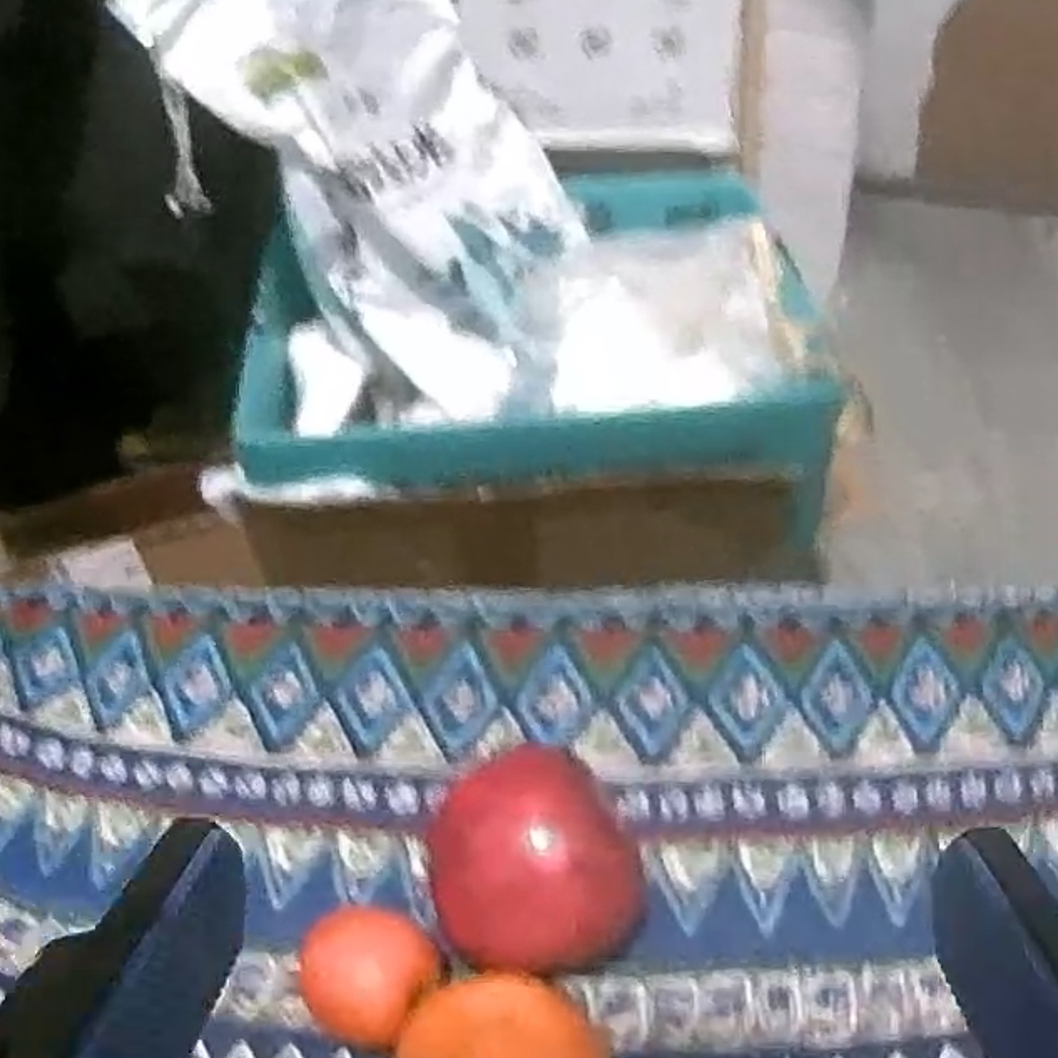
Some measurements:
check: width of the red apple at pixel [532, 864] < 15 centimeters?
yes
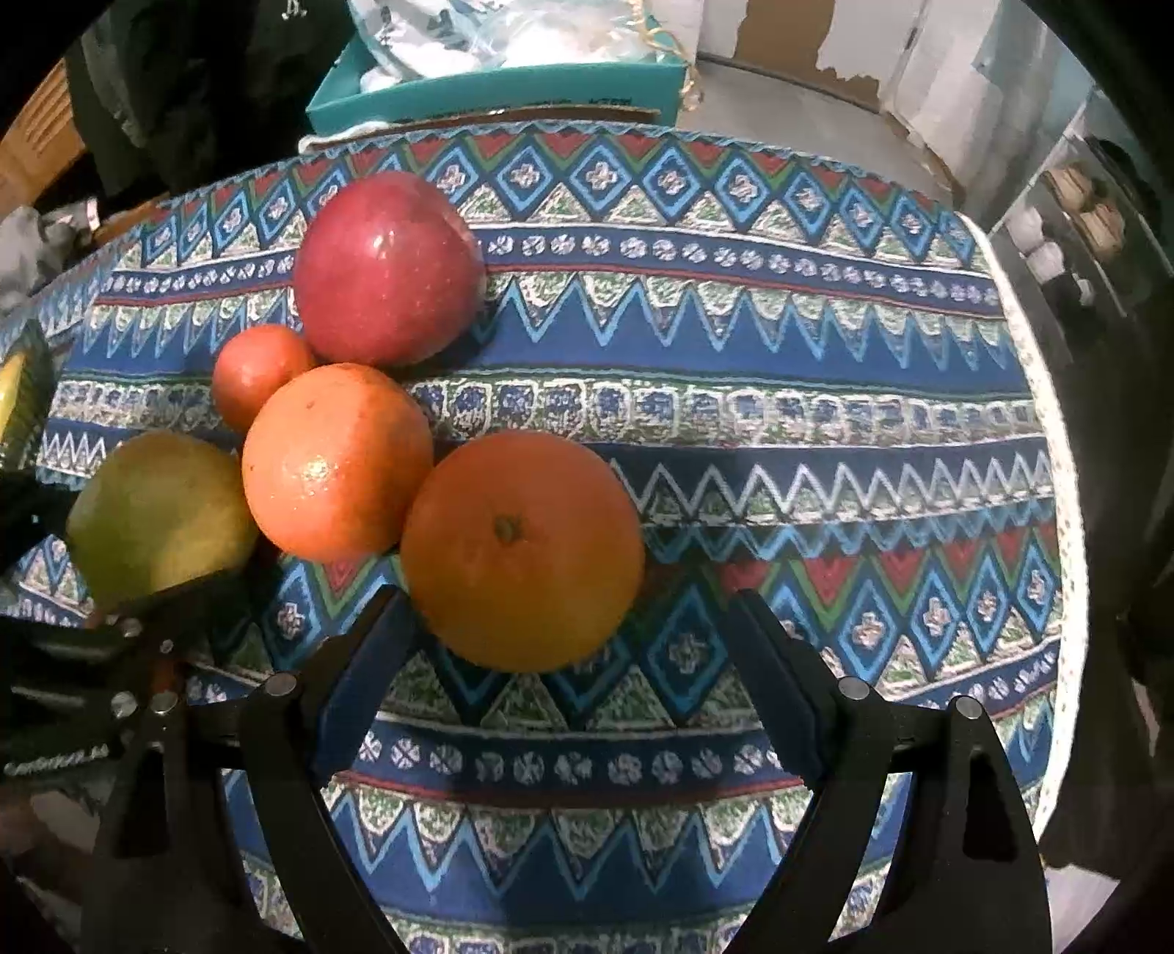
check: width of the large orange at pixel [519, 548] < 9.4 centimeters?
yes
